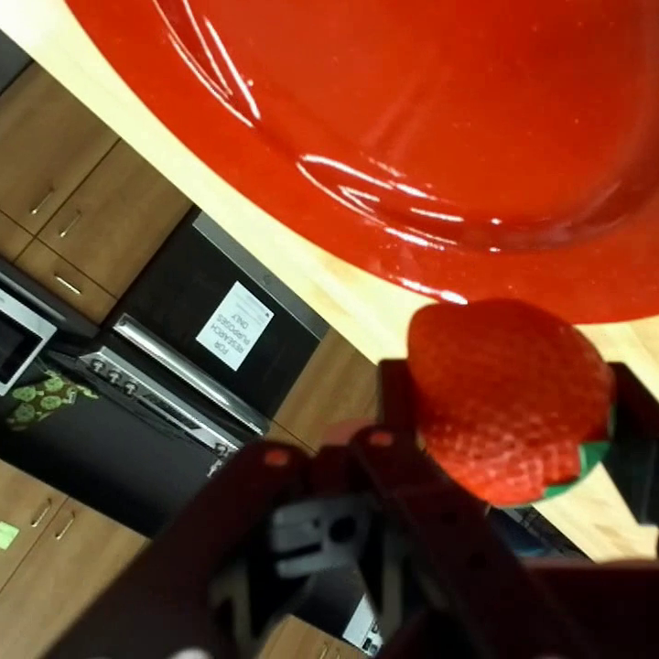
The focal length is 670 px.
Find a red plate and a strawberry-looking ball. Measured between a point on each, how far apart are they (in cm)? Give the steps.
Red plate: at (474, 91), depth ≈ 22.1 cm
Strawberry-looking ball: at (511, 404), depth ≈ 13.9 cm
Difference in the image plane ≈ 9.4 cm
Depth difference = 22.1 - 13.9 = 8.2 cm
Total distance = √(difference in the image plane² + depth difference²) = √(9.4² + 8.2²) = 12.5 cm
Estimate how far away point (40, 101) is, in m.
2.267
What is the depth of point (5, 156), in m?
2.202
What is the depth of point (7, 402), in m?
2.545
